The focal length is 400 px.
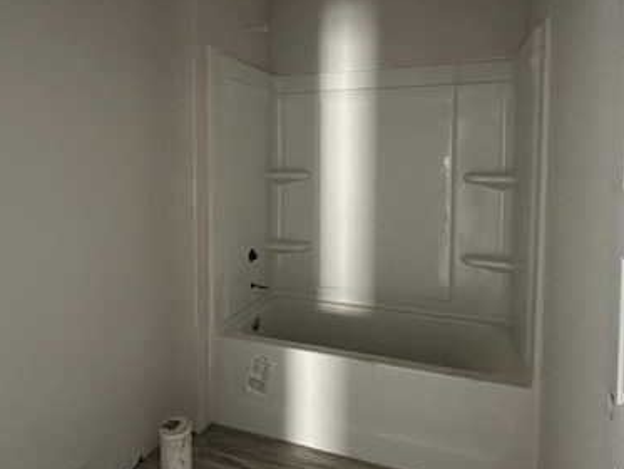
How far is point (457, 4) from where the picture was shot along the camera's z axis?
2.14 metres

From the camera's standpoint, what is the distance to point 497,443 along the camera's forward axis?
1746mm

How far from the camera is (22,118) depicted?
1.21 m

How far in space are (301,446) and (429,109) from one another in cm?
191

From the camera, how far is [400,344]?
2.46m

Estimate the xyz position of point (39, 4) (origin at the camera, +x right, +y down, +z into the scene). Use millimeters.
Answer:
(-906, -769, 1205)

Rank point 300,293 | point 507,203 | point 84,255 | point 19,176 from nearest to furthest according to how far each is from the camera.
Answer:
point 19,176, point 84,255, point 507,203, point 300,293

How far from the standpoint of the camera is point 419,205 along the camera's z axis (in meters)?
2.43

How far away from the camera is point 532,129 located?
5.46 ft

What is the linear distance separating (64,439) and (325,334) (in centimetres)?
144

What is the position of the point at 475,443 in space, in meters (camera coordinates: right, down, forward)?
(0.67, 0.82, 1.77)

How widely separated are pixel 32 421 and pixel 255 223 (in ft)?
4.57

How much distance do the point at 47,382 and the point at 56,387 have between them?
0.04 m

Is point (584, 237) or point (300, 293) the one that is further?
point (300, 293)

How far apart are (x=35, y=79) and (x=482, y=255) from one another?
228cm

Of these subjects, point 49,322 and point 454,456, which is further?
point 454,456

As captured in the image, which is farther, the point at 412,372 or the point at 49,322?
the point at 412,372

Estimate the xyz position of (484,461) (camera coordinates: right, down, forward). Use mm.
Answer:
(697, 892, 1775)

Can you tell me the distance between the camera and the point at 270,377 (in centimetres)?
203

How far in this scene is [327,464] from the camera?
1922mm

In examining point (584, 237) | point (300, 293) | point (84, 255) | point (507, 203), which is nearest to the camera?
point (584, 237)

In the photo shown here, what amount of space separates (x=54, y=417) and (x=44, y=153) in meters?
0.92

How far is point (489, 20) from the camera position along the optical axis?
6.91 feet
